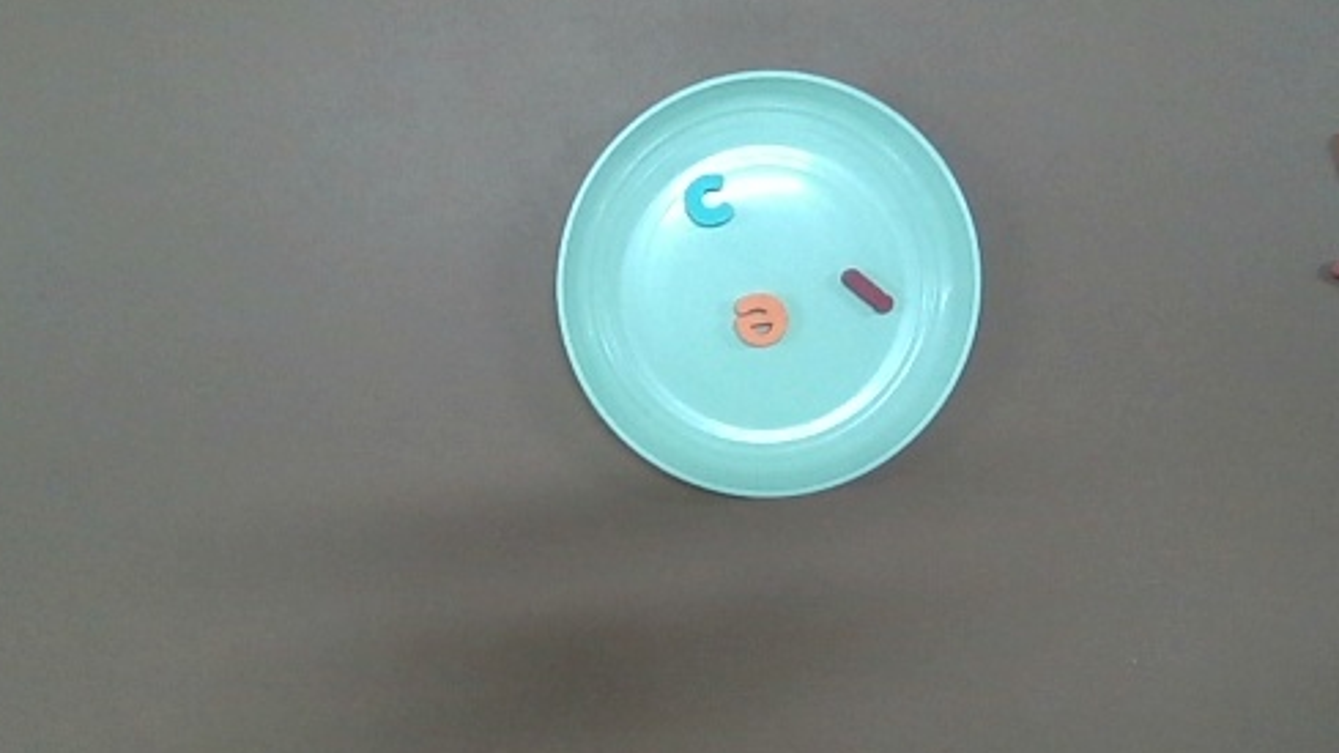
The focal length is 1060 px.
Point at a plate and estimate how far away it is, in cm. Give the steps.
Position in the image: (773, 184)
Edge pixels: (768, 72), (768, 496)
Apparent size = 496 - 72 = 424 px
Real size ≈ 19.7 cm
Distance = focal length × real size / apparent size = 1060 × 19.7 / 424 = 49.2 cm
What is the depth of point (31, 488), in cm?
51.0
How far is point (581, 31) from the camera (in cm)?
50.0
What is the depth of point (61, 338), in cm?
50.3
